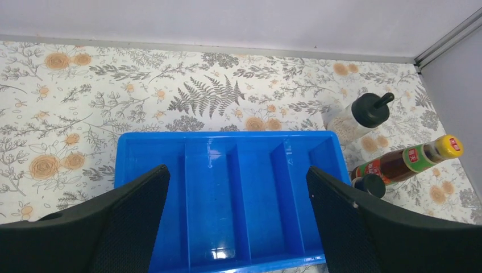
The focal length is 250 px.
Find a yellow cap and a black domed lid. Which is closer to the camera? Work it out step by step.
Yellow cap: at (449, 145), depth ≈ 32.8 cm
Black domed lid: at (370, 110), depth ≈ 42.9 cm
Compare the depths: 32.8 < 42.9
Closer: yellow cap
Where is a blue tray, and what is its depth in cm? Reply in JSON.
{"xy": [238, 224], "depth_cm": 39.3}
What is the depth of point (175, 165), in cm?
41.5
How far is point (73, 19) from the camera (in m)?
0.448
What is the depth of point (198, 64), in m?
0.519
